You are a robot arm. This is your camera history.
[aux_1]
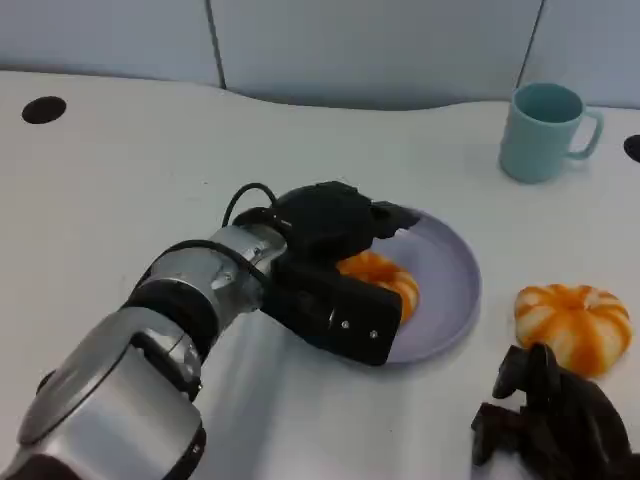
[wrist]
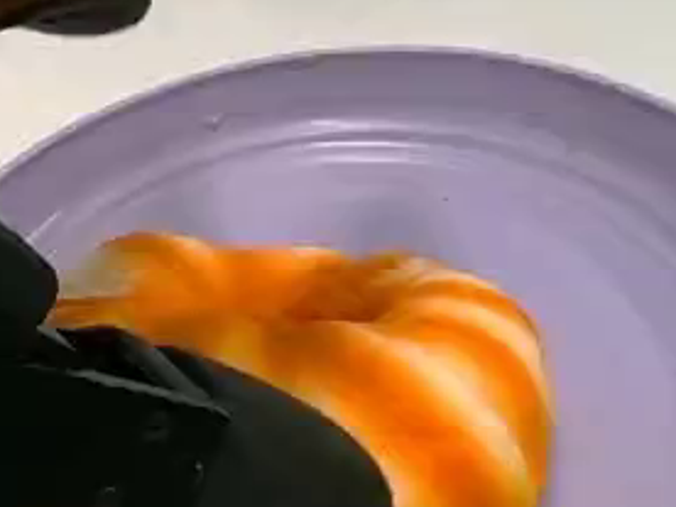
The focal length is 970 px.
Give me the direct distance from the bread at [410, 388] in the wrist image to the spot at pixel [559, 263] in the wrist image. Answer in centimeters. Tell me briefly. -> Around 8.4 cm.
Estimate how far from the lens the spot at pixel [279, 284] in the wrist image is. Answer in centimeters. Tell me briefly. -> 18.9 cm, roughly.
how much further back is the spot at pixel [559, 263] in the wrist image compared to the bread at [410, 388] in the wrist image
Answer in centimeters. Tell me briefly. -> It's 7.2 cm farther away.
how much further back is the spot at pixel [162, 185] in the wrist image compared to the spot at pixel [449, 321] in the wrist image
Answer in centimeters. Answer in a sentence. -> The spot at pixel [162, 185] in the wrist image is 8.6 cm farther back.
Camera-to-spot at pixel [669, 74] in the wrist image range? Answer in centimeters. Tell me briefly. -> I'd estimate 29.1 cm.
